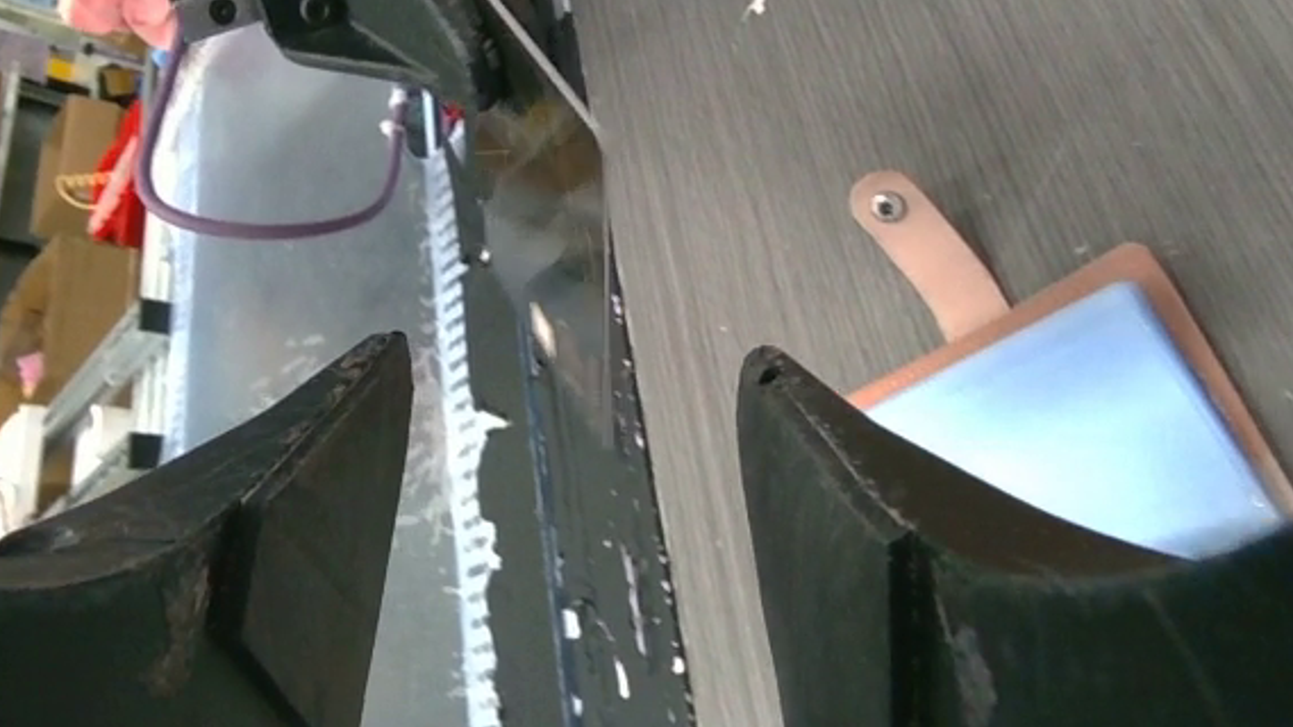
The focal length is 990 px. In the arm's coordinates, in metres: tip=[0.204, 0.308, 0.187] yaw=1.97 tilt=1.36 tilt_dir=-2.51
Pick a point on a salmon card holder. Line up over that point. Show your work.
Salmon card holder: pixel (1073, 398)
Going straight down, the gripper lands at: (1056, 477)
Offset right in the image: about 0.016 m
Offset up in the image: about 0.016 m
Image right, in the arm's axes = (cos(yaw), sin(yaw)) = (cos(1.97), sin(1.97)) = (-0.389, 0.921)
Image up, in the arm's axes = (-sin(yaw), cos(yaw)) = (-0.921, -0.389)
Move = offset right * image right + offset up * image up = 0.016 * (-0.389, 0.921) + 0.016 * (-0.921, -0.389) = (-0.021, 0.009) m
New position = tip + move = (0.204, 0.308) + (-0.021, 0.009) = (0.183, 0.317) m
Length of the move = sqrt((-0.021)^2 + 0.009^2) = 0.023 m
Lined up already (within 0.02 m)? 0.023 >= 0.02, so no
